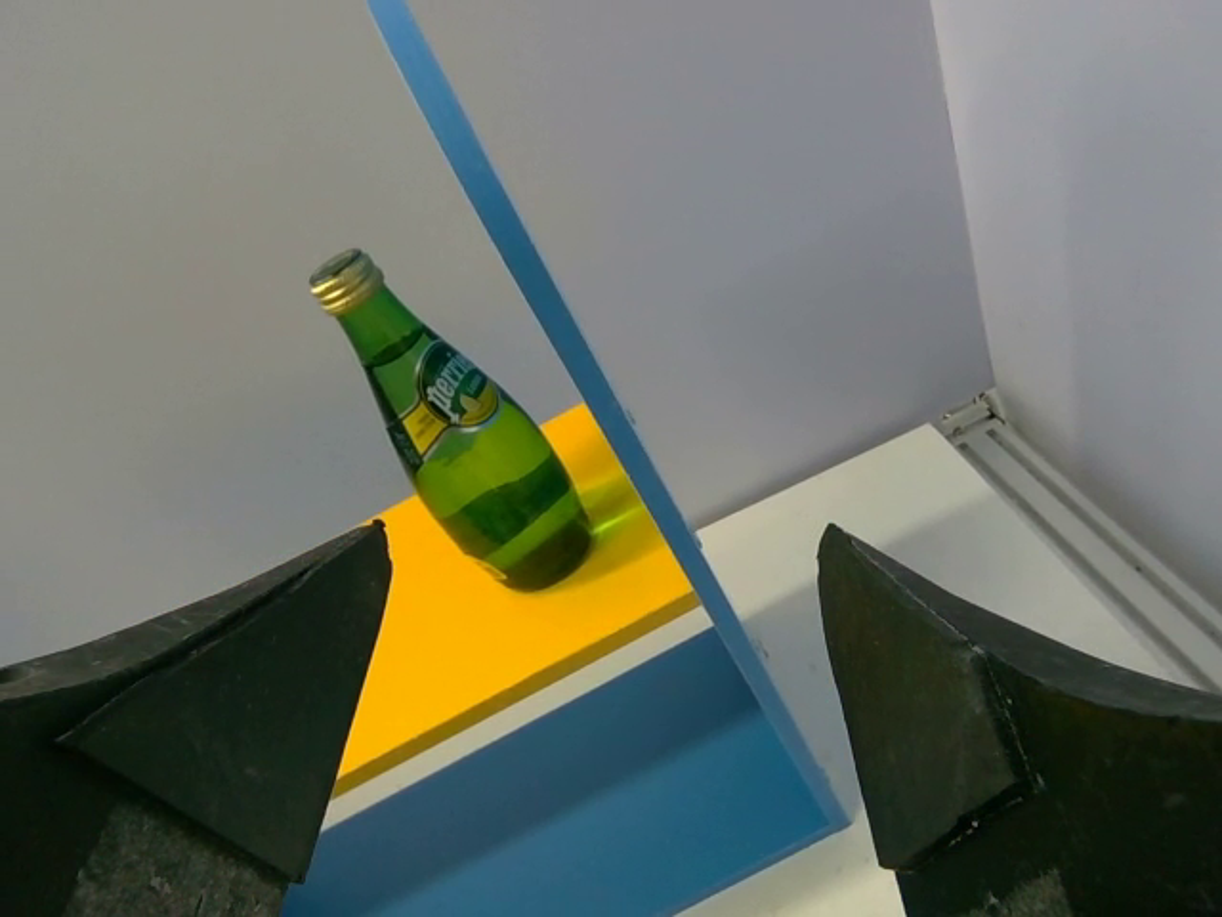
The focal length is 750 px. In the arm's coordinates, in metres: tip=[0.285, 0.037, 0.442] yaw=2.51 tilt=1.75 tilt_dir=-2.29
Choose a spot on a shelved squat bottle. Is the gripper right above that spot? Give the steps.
Shelved squat bottle: at (485, 472)
Spot straight below the gripper: below the image
Gap right in the image ≈ -0.105 m
Gap up in the image ≈ 0.161 m
Image right, in the arm's axes = (cos(yaw), sin(yaw)) = (cos(2.51), sin(2.51)) = (-0.807, 0.590)
Image up, in the arm's axes = (-sin(yaw), cos(yaw)) = (-0.590, -0.807)
Move = gap right · image right + gap up · image up = -0.105 · (-0.807, 0.590) + 0.161 · (-0.590, -0.807) = (-0.010, -0.192) m
Goal = tip + move = (0.285, 0.037) + (-0.010, -0.192) = (0.275, -0.155) m
Length of the move = √((-0.010)² + (-0.192)²) = 0.192 m
Lined up (within 0.02 m)? 0.192 ≥ 0.02, so no
